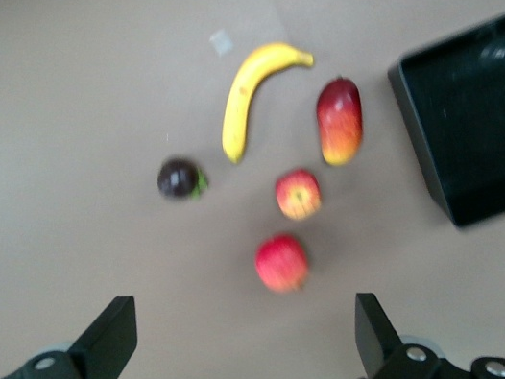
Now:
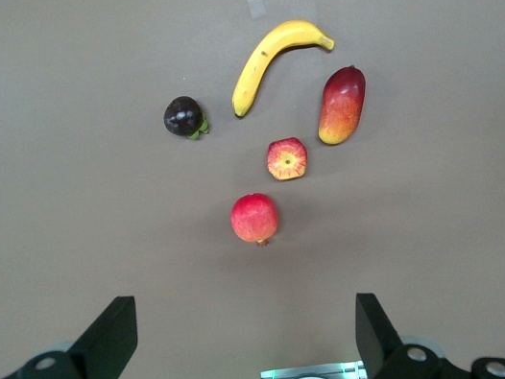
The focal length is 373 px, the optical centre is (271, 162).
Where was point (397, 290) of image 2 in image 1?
[453, 294]
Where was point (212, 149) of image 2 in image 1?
[217, 201]
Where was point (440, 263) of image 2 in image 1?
[490, 254]
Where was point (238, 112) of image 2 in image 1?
[233, 159]
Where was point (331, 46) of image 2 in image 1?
[311, 61]
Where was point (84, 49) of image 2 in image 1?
[56, 136]
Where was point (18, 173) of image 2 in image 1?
[25, 280]
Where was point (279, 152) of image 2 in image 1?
[288, 187]
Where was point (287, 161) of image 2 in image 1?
[298, 196]
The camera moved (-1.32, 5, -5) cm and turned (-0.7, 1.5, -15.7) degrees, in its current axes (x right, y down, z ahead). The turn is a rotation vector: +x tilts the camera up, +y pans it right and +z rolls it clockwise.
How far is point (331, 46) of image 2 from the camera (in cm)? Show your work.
Same point in image 1: (311, 61)
Lens distortion: small
Without the rotation = (311, 61) rotated by (0.7, -1.5, 15.7) degrees = (328, 70)
Shift in y = 70 - 46 = 24 px
Pixels from centre = 70 - 162 = -92 px
Depth = (focal length * move down - pixels from centre * move ahead) / shift = (373 * 5 - (-92) * (-5)) / 24 = (1865 - 460) / 24 = 1405 / 24 = 58.5 cm
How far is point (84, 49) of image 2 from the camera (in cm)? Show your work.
Same point in image 1: (56, 136)
Lens distortion: small
Without the rotation = (56, 136) rotated by (0.7, -1.5, 15.7) degrees = (59, 71)
Shift in x = 59 - 84 = -25 px
Pixels from centre = 59 - 271 = -212 px
Depth = (focal length * move right - pixels from centre * move ahead) / shift = (373 * (-1.32) - (-212) * (-5)) / (-25) = (-492.36 - 1060) / (-25) = -1552.36 / (-25) = 62.1 cm
